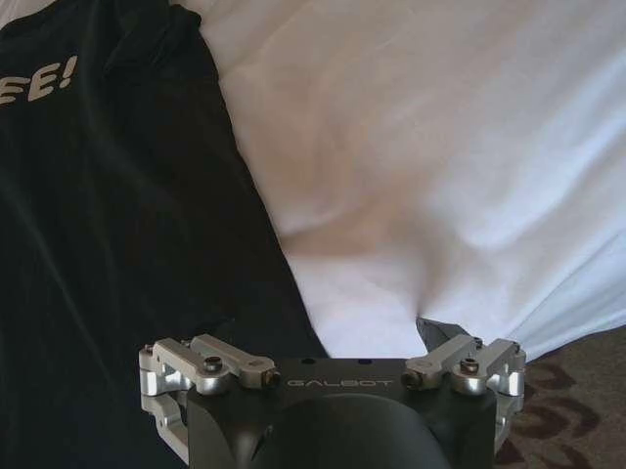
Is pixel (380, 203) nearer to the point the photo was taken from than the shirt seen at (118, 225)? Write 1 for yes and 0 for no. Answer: 1
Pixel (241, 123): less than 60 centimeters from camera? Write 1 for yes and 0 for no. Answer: 1
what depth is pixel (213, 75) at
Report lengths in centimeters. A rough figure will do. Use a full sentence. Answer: Pixel (213, 75) is at a depth of 27 centimeters.
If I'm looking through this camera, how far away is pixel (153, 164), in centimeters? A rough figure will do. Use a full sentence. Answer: Along the camera's viewing axis, pixel (153, 164) is 26 centimeters out.
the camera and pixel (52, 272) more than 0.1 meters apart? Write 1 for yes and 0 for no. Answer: 1
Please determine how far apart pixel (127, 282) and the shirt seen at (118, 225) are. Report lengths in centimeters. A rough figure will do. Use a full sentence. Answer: The estimated distance from the shirt seen at (118, 225) to pixel (127, 282) is 4 centimeters.
